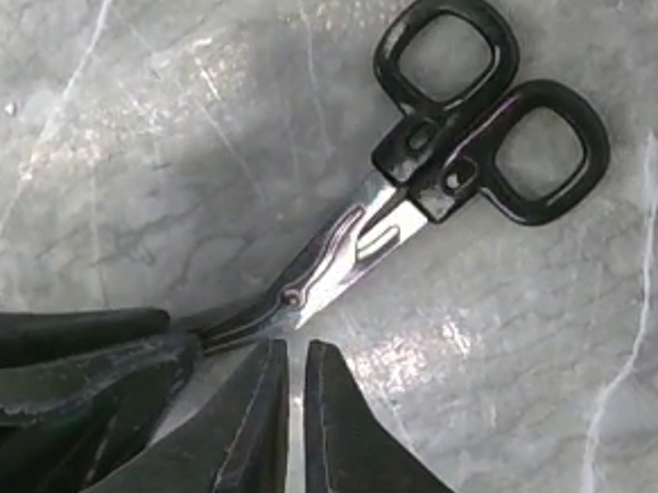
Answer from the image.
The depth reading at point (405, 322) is 242 mm.
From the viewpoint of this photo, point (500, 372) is 237 mm away.
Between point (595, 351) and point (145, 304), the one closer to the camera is point (595, 351).
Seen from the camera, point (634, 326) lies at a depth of 225 mm.
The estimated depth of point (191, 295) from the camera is 259 mm.
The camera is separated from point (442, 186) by 229 mm.
